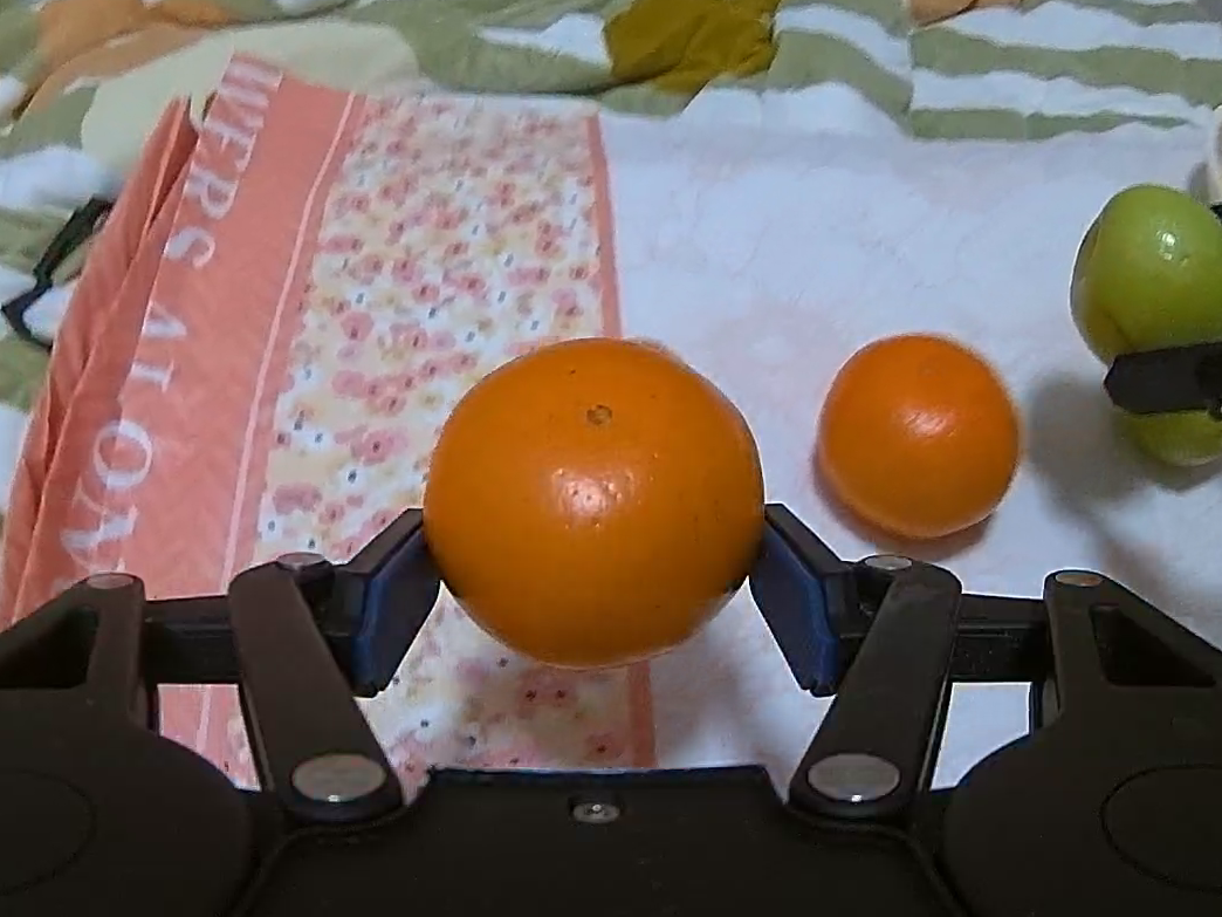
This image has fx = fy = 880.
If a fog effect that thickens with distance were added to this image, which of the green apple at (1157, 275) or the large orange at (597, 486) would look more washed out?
The green apple.
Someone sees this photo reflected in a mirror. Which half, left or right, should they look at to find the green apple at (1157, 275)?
Left.
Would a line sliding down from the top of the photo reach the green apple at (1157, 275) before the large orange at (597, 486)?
Yes.
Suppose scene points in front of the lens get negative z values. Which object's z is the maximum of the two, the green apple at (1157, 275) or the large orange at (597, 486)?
The large orange.
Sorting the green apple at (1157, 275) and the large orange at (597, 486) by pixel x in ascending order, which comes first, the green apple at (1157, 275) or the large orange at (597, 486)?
The large orange.
